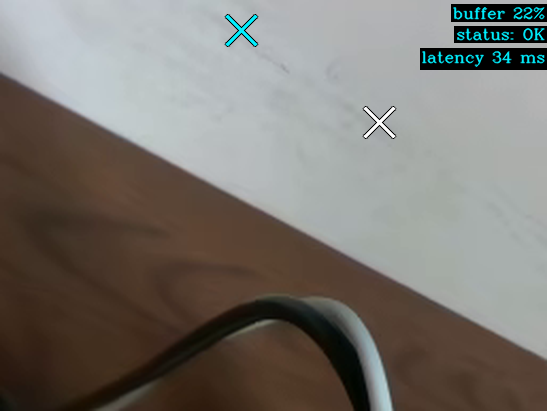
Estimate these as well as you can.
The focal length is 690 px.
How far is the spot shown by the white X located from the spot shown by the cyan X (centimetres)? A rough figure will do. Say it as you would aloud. twelve centimetres
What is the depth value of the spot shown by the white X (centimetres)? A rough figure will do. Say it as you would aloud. fifty-three centimetres
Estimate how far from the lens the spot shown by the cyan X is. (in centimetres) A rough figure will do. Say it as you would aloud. forty-eight centimetres
